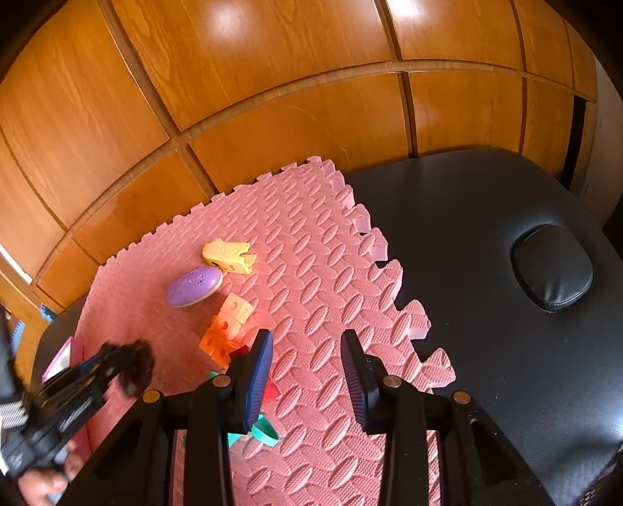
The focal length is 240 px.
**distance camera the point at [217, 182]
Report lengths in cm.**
About 38 cm from the camera.

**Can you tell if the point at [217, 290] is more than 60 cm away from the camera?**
no

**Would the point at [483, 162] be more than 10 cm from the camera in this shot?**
yes

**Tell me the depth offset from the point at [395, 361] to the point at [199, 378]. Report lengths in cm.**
That's about 3 cm.

